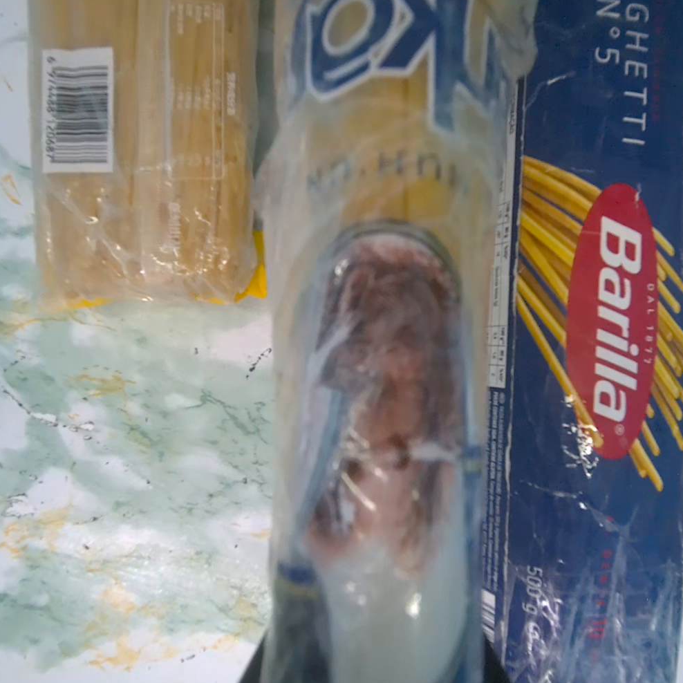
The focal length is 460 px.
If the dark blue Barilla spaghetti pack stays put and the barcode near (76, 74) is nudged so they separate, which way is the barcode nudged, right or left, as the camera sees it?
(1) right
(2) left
(2) left
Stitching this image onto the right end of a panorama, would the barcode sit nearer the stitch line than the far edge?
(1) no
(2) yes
(2) yes
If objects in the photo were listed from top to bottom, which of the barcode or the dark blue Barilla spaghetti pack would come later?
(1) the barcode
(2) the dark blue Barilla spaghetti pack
(2) the dark blue Barilla spaghetti pack
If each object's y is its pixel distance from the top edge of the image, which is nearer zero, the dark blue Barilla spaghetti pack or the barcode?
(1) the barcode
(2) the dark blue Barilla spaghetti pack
(1) the barcode
